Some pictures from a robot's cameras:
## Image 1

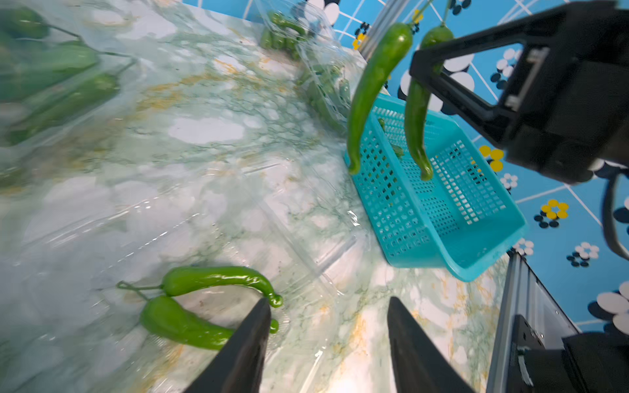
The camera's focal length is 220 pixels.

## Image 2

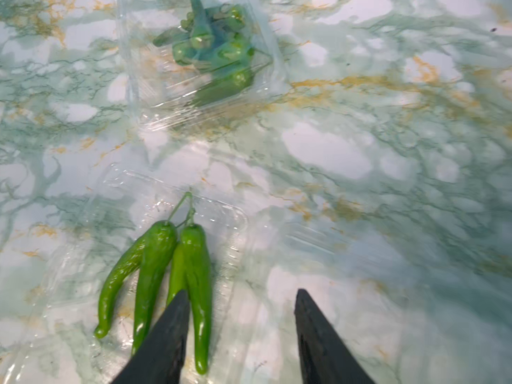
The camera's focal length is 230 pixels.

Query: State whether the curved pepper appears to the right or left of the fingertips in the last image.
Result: left
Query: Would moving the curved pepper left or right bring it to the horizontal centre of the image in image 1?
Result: right
